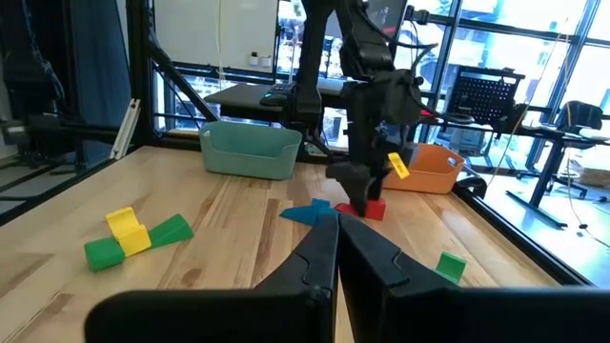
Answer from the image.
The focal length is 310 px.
Give the 3D distance separating the surface at (13, 277) and the surface at (495, 192). (in cm) Say it as you would aloud.
Three hundred seventy-three centimetres.
What is the depth value of the surface at (495, 192) in cm? Say it as you would aloud.
Three hundred twenty-seven centimetres.
Of the surface at (248, 43) and the surface at (320, 45), which lies nearer to the camera?
The surface at (320, 45).
Please determine how far apart the surface at (320, 45) and the surface at (248, 43) are. (in cm) Say it as you would aloud.
Two hundred sixty centimetres.
